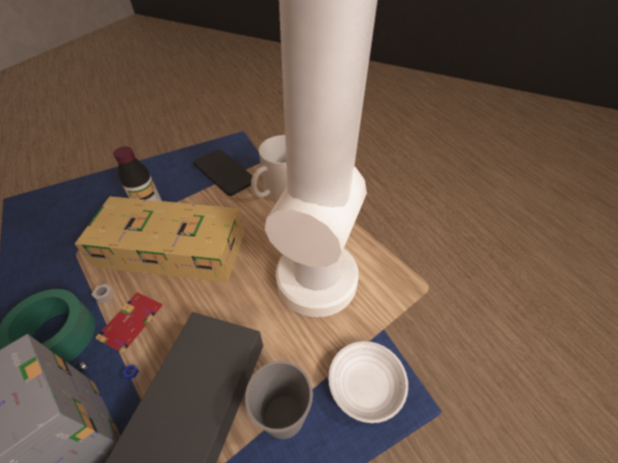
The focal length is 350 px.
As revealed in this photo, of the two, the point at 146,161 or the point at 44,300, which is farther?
the point at 146,161

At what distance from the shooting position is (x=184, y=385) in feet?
1.423

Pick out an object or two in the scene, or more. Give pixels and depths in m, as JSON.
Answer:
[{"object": "phone", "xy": [224, 172], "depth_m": 0.760}, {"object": "bowl", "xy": [368, 381], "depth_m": 0.478}, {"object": "card", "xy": [129, 321], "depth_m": 0.542}]

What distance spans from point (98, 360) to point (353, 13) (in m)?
0.534

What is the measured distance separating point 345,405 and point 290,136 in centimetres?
33.4

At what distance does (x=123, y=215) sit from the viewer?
1.967ft

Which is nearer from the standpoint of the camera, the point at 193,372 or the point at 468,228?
the point at 193,372

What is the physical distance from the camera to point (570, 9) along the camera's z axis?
2.124 m

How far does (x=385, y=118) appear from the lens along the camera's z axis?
7.609 ft

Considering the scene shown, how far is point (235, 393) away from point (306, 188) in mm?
263

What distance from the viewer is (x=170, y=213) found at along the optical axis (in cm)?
60.1

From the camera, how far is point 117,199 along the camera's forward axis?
2.052ft

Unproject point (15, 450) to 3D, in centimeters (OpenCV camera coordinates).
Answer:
(-25.2, 18.8, 30.9)

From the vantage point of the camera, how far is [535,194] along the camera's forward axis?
1.834 meters

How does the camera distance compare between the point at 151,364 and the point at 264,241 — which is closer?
the point at 151,364

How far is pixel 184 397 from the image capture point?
42.4cm

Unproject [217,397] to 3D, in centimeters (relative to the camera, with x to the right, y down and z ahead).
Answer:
(-10.8, 19.7, 42.4)

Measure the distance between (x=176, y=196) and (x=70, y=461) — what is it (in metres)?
0.469
